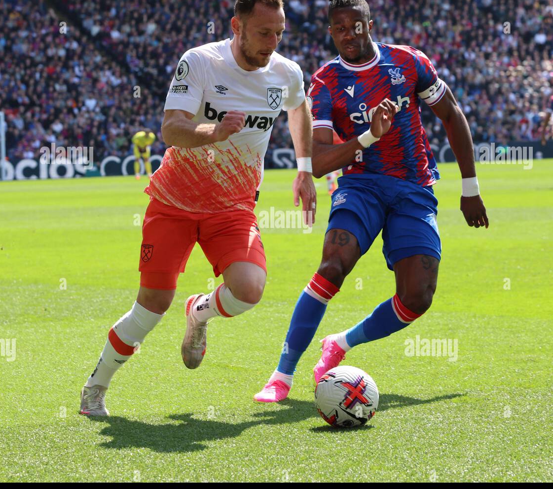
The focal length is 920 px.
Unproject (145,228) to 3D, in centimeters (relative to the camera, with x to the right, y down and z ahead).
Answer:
(-74, -9, 516)

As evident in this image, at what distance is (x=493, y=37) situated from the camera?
45194 millimetres

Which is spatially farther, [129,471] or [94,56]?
[94,56]

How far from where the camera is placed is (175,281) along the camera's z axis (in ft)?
16.8

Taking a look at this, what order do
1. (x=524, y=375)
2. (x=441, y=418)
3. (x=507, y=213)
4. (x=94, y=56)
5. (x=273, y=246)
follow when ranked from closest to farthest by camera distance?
(x=441, y=418), (x=524, y=375), (x=273, y=246), (x=507, y=213), (x=94, y=56)

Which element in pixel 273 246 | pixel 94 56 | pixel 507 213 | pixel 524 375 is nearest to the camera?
pixel 524 375

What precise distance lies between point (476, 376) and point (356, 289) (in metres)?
3.72

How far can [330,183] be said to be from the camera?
2236cm

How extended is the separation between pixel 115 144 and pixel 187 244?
101ft

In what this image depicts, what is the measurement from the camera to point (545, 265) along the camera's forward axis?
34.6 feet

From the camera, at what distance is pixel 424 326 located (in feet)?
24.2

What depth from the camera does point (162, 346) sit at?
6818 mm

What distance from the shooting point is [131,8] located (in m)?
40.8

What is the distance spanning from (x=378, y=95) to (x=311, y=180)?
828 millimetres

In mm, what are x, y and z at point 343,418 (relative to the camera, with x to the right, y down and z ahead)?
(336, 882, 4627)

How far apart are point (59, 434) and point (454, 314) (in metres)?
4.20

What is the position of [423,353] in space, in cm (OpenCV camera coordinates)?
(103, 77, 646)

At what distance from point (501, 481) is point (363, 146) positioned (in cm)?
240

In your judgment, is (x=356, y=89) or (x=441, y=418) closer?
(x=441, y=418)

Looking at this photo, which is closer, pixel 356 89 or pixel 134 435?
pixel 134 435

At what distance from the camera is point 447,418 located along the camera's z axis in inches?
187

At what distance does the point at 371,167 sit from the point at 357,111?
0.37 m

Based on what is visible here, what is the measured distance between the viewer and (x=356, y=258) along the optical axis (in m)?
5.47
